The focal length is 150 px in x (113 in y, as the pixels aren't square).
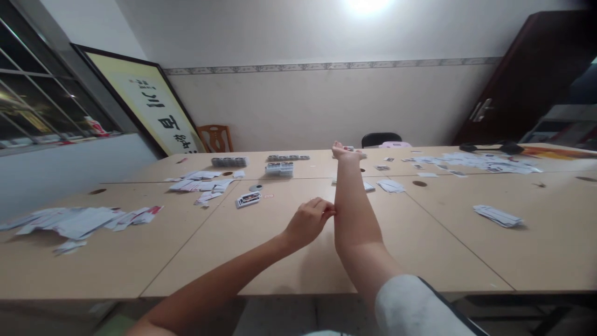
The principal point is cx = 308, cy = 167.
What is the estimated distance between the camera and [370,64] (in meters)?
1.598

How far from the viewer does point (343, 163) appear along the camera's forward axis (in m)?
0.359

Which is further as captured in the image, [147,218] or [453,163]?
[453,163]

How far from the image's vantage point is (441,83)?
164.7 centimetres

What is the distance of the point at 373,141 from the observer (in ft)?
5.348

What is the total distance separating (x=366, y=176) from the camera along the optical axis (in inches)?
29.02

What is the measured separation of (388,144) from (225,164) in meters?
1.625

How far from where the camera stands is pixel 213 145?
2.307 m

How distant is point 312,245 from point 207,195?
0.515m

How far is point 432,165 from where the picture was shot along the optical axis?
2.774ft

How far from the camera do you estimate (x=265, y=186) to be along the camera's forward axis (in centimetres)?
67.4

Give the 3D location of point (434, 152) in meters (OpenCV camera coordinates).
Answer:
(0.892, -0.144, 1.042)

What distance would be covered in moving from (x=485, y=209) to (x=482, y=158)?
27.35 inches

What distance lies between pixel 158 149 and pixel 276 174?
1.779m

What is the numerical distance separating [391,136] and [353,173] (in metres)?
1.648

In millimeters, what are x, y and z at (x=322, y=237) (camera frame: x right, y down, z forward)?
(40, 250, 400)

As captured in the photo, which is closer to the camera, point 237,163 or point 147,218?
point 147,218

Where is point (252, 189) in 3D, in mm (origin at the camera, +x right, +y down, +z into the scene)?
(-245, 124, 651)

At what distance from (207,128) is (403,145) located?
255.6 cm

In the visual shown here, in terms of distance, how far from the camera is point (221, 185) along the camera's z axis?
68.3cm
